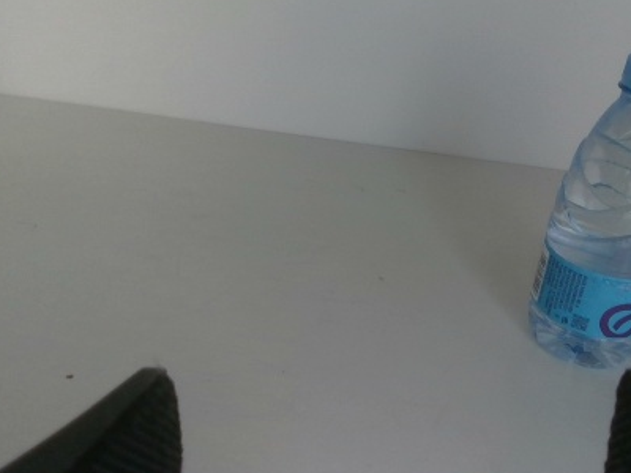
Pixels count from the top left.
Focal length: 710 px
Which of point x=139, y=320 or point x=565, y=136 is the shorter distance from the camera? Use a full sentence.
Comparing point x=139, y=320 with point x=565, y=136, the nearer to the camera is point x=139, y=320.

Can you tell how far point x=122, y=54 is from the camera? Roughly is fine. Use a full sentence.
The distance from the camera to point x=122, y=54 is 0.64 m.

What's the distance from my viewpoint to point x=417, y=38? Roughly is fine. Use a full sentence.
The depth of point x=417, y=38 is 0.59 m.

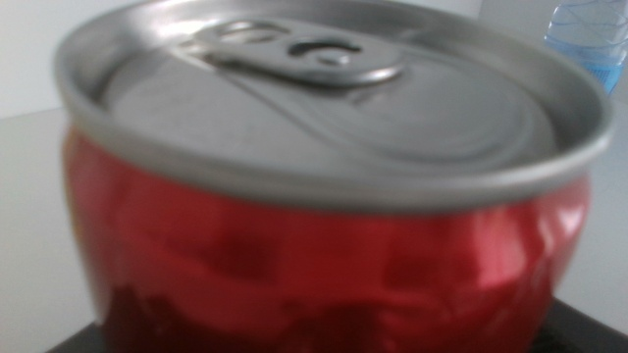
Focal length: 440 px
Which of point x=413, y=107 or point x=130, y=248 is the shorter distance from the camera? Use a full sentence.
Comparing point x=413, y=107 with point x=130, y=248, the nearer to the camera is point x=130, y=248.

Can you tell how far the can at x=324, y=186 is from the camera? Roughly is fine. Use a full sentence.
The distance from the camera to the can at x=324, y=186 is 0.31 m.

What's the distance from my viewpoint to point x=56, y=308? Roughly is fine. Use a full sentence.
The depth of point x=56, y=308 is 0.20 m.

